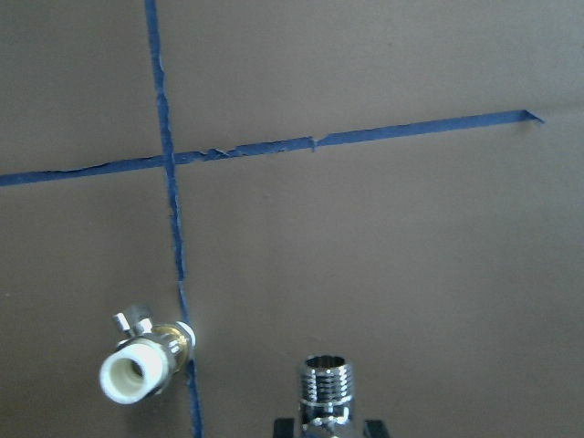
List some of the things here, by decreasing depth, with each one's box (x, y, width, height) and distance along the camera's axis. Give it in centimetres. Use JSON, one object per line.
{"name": "blue tape", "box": [144, 0, 59, 438], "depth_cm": 36.5}
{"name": "blue tape", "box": [0, 110, 545, 76], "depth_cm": 35.7}

